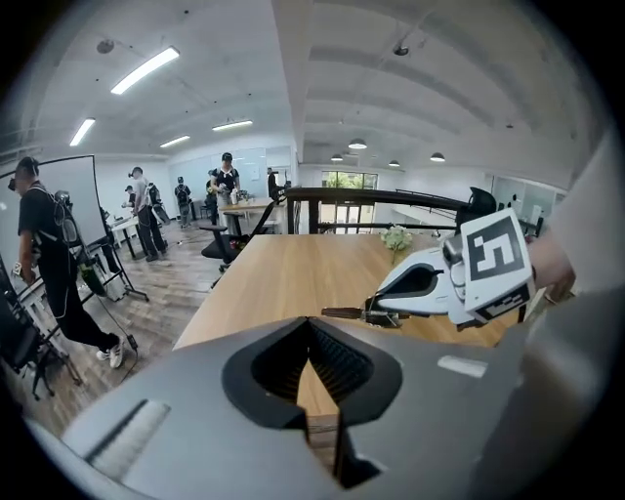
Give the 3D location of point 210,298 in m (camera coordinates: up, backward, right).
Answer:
(-0.155, -0.376, -0.290)

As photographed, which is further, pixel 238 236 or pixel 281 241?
pixel 238 236

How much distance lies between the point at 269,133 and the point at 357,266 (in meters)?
5.67

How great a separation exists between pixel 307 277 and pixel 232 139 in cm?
595.0

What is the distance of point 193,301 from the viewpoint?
1.34 m

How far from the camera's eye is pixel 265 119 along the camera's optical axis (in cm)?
391.8

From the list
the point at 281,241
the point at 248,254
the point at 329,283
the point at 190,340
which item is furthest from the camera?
the point at 281,241

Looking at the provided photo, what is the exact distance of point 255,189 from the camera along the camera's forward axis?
505.4cm

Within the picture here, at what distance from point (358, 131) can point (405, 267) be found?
23.372 ft

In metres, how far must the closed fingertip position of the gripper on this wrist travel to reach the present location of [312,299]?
0.30

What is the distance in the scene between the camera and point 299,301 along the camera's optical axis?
0.39 meters

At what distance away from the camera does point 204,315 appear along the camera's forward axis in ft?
1.03

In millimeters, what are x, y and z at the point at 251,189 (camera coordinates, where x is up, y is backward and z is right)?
(2071, -5018, -2090)

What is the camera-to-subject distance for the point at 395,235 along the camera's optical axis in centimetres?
68.4

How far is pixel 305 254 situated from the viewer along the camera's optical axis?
2.116 ft

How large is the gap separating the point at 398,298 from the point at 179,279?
2438 millimetres

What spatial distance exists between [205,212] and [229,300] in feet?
20.21

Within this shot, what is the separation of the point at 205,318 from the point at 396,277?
0.43 m

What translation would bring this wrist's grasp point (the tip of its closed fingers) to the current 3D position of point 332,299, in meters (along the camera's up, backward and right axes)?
(-0.095, -0.285, 0.059)

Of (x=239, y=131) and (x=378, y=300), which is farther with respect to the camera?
(x=239, y=131)

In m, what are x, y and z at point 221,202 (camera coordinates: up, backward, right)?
(0.764, -2.303, -1.525)

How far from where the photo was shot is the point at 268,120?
12.977 feet

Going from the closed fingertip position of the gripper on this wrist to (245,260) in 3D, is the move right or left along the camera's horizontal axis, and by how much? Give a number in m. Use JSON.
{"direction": "left", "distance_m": 0.273}

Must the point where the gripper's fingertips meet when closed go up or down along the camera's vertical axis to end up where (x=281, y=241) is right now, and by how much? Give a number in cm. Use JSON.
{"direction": "up", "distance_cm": 7.8}

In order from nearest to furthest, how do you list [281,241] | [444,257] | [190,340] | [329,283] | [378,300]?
[444,257] → [378,300] → [190,340] → [329,283] → [281,241]

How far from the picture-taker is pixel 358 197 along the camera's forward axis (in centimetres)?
89.6

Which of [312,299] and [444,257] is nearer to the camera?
[444,257]
